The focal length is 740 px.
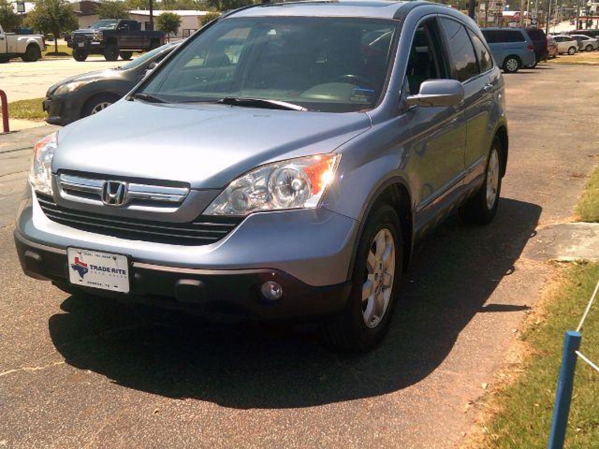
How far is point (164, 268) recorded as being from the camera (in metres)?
3.24

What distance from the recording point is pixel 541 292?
15.8 feet

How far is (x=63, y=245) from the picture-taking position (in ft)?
11.4

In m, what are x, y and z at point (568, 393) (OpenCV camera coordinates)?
(0.75, 0.47, 2.06)

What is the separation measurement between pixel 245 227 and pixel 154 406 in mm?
913

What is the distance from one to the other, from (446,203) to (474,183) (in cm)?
81

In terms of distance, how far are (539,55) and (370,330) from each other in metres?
33.2

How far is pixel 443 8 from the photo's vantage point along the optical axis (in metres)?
5.55

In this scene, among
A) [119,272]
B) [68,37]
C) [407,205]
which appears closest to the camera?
[119,272]

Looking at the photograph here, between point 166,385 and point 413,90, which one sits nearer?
point 166,385

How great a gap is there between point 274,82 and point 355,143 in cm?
99

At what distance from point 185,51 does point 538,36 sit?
32696 mm

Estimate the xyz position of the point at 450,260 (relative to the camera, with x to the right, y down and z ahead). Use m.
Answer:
(1.14, 0.27, 5.55)

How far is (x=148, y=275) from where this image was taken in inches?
129

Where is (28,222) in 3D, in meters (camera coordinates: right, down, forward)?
(-1.37, -0.01, 3.71)

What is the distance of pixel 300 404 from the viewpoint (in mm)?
3357

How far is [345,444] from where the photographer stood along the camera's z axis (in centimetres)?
304

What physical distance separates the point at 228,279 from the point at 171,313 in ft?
1.46

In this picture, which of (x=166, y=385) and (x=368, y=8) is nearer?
(x=166, y=385)

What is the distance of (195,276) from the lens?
10.5 feet

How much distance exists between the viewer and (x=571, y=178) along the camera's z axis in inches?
347

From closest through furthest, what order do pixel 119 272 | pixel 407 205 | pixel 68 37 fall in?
pixel 119 272, pixel 407 205, pixel 68 37

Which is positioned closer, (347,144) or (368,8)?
(347,144)
